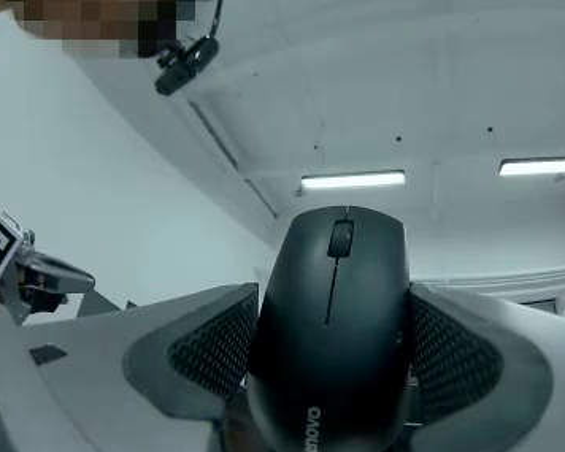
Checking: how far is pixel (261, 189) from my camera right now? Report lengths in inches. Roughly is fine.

164

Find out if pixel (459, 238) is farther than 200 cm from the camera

Yes

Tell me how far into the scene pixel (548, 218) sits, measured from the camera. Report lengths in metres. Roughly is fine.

2.18

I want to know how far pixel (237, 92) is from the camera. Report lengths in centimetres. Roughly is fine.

250

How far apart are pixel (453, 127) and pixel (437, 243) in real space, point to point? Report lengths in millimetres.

1701

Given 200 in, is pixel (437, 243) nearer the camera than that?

Yes

